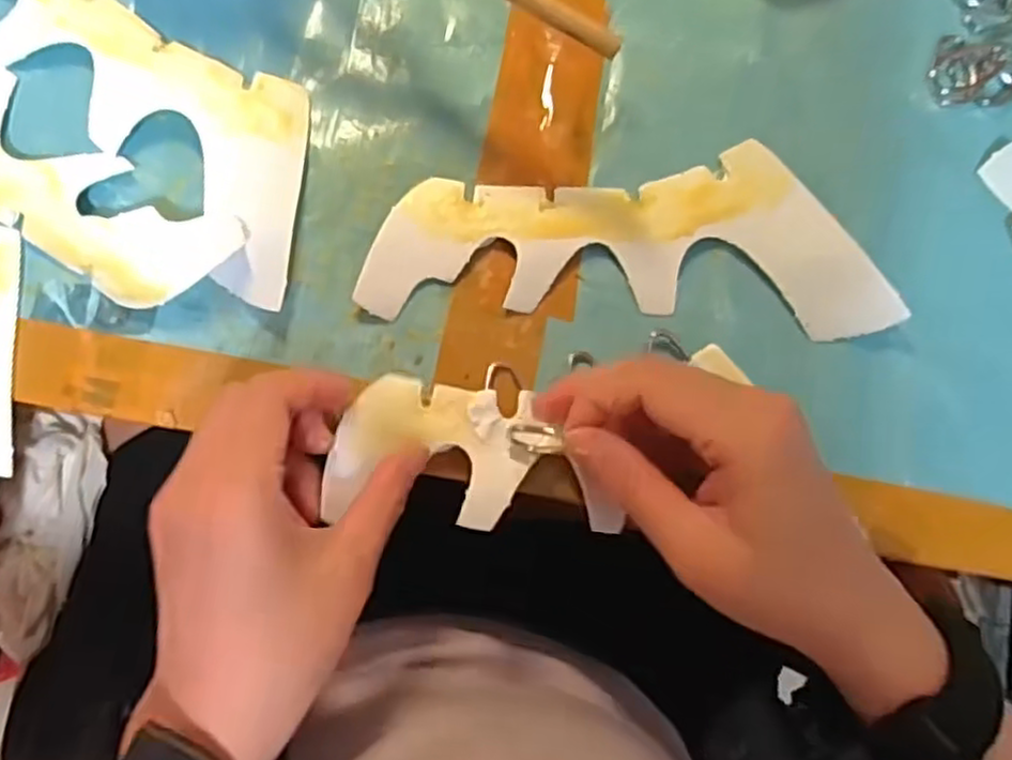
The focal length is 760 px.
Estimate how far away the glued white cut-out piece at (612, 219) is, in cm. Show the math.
Edges: (355, 284), (909, 311)
Physical size: about 23.7 cm
Size in pixels = sqrt((909 - 355)^2 + (311 - 284)^2) = 555 px
Depth = focal length * physical size / size in pixels = 760 * 23.7 / 555 = 32.5 cm
